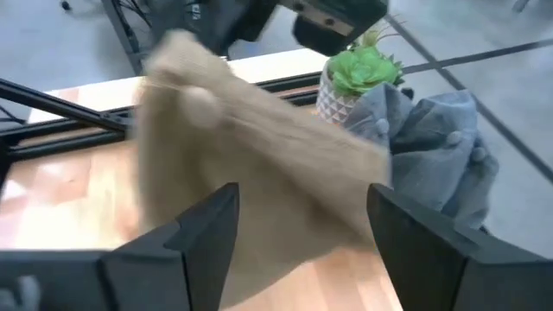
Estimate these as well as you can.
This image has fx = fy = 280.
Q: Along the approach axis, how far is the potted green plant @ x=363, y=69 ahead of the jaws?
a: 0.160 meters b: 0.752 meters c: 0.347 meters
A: c
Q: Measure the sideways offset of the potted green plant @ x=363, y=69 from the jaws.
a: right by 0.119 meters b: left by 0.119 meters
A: a
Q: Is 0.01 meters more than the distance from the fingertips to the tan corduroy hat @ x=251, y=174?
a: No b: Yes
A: a
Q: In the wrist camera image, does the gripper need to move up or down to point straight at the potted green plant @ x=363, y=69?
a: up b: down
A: a
